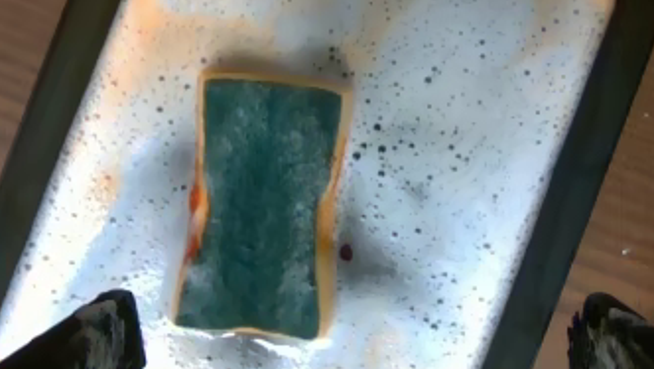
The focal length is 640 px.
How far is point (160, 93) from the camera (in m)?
0.24
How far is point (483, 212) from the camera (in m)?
0.25
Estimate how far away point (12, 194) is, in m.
0.24
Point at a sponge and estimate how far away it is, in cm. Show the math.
Position in the image: (264, 202)
Endpoints: (191, 193), (336, 211)
Size in pixels = sqrt((336 - 191)^2 + (211 - 193)^2) = 146 px
True size: about 5.1 cm
Distance from the camera = focal length * true size / size in pixels = 640 * 5.1 / 146 = 22.4 cm
